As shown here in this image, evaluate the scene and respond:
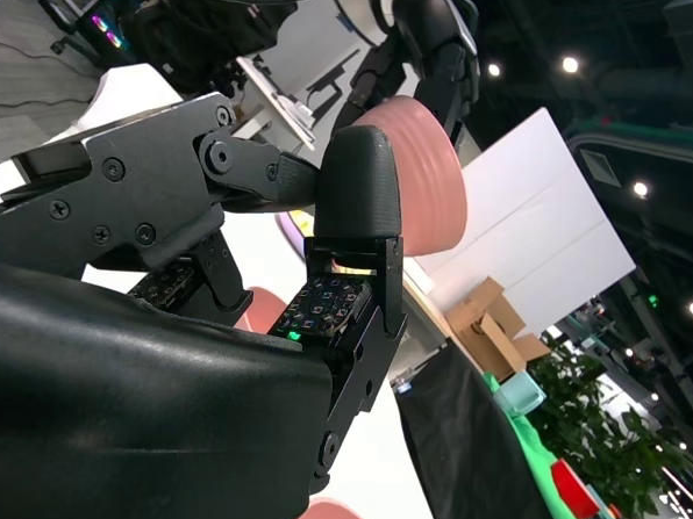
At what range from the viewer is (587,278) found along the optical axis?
97.24 inches

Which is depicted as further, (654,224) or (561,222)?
(654,224)

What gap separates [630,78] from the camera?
140.42 inches

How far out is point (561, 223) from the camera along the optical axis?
238.6 centimetres

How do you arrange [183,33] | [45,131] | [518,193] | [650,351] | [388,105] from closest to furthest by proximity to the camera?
[388,105], [45,131], [183,33], [518,193], [650,351]

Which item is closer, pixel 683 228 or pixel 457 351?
pixel 457 351

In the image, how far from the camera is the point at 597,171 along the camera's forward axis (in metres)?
4.579

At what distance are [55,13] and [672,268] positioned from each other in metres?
5.291

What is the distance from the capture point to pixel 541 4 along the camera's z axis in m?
4.053

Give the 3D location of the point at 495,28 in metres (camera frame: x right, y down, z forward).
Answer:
(1.548, -2.398, 4.725)

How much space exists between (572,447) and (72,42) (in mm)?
3970

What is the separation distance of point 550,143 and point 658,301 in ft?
10.911

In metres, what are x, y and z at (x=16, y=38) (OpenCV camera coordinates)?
(-1.455, -0.976, 1.983)

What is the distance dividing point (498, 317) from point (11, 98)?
89.94 inches

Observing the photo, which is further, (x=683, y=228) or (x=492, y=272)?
(x=683, y=228)

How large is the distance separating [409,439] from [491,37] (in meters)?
4.898

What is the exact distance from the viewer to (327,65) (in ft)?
9.491

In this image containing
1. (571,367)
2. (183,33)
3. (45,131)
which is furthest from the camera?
(571,367)

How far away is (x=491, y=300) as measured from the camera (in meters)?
2.276

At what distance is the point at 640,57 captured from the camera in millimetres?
3454

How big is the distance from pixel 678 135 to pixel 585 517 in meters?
3.523

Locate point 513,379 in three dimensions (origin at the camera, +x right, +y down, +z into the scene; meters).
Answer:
(0.365, 0.262, 1.003)

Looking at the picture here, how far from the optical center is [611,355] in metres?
4.696
